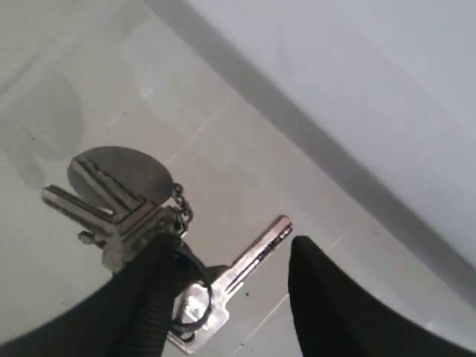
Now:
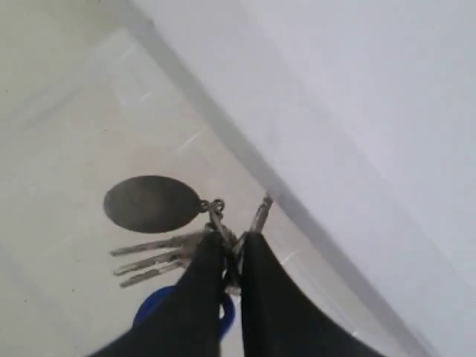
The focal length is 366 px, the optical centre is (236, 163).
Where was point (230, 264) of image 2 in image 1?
on the gripper
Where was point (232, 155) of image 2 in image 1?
[281, 134]
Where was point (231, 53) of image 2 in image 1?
[273, 26]
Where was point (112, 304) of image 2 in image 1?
hidden
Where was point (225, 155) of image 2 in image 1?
[274, 135]
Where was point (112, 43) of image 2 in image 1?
[152, 30]
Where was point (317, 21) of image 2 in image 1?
out of view
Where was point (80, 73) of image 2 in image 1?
[123, 62]
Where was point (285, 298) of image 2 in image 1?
on the gripper
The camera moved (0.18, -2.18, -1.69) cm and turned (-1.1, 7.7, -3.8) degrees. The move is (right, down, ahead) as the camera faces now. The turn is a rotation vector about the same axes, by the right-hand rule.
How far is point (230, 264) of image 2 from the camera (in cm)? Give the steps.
Match in image 1: it moves with the camera, so can't triangulate
Depth ≈ 10.2 cm
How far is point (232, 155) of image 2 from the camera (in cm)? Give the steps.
Match in image 1: (281, 134)
Lens distortion: small
Corrected for the turn = (281, 134) rotated by (1.1, -7.7, 3.8) degrees = (234, 129)
Shift in y = 129 - 155 = -26 px
Pixels from centre = 129 - 163 = -34 px
Depth = (focal length * move down - pixels from centre * move ahead) / shift = (366 * (-2.18) - (-34) * (-1.69)) / (-26) = (-797.88 - 57.46) / (-26) = -855.34 / (-26) = 32.9 cm
